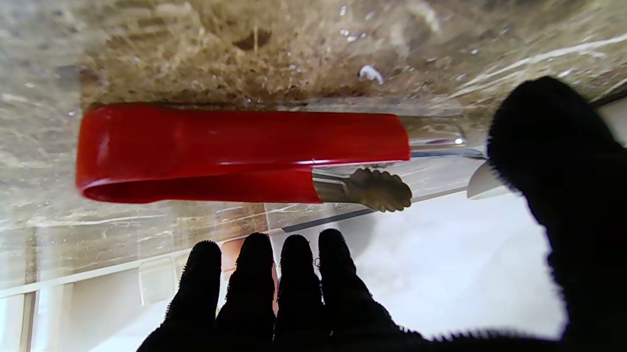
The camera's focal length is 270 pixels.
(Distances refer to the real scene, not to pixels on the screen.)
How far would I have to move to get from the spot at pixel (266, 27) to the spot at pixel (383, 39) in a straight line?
Roughly 37 mm in a straight line.
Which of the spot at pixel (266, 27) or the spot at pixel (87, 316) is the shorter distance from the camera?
The spot at pixel (266, 27) is nearer.
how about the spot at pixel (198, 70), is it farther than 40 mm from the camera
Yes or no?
Yes.
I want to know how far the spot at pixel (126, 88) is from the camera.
78 mm from the camera.
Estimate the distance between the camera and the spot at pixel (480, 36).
Roughly 91 mm from the viewpoint.
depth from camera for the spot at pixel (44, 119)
Looks like 82 mm.
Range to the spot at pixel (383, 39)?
Around 82 mm.
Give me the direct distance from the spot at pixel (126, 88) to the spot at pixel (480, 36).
approx 115 mm
